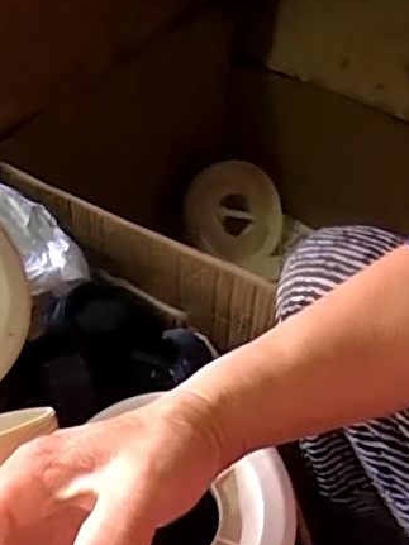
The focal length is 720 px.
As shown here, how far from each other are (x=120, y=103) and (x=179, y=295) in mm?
328

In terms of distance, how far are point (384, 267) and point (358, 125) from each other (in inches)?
24.27

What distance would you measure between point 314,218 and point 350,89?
21.5 cm

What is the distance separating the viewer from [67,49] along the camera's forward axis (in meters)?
0.804

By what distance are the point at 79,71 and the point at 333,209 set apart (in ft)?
1.445

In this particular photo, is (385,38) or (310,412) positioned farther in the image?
(385,38)

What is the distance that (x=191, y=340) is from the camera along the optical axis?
565 millimetres

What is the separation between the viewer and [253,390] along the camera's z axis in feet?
1.068

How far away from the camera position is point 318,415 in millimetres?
346

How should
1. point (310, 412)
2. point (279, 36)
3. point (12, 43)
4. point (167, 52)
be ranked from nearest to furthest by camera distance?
1. point (310, 412)
2. point (12, 43)
3. point (167, 52)
4. point (279, 36)

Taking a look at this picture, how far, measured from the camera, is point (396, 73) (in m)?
1.000

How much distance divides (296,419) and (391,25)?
0.760m

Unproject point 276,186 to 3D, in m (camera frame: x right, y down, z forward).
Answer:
(0.110, -0.130, 1.087)

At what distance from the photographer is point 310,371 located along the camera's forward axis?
335 millimetres

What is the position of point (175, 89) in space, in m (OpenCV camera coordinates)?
(-0.037, -0.238, 0.938)

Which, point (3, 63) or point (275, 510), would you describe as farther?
point (3, 63)

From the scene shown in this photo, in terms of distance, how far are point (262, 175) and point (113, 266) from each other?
0.436 meters

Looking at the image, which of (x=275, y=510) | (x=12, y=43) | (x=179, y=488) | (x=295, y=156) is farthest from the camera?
(x=295, y=156)

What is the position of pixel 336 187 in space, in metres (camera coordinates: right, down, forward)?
(0.192, -0.123, 1.041)

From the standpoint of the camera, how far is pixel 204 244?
105.0cm

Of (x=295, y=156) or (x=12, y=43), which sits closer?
(x=12, y=43)

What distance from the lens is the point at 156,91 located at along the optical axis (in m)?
0.921

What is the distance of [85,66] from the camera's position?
2.729ft
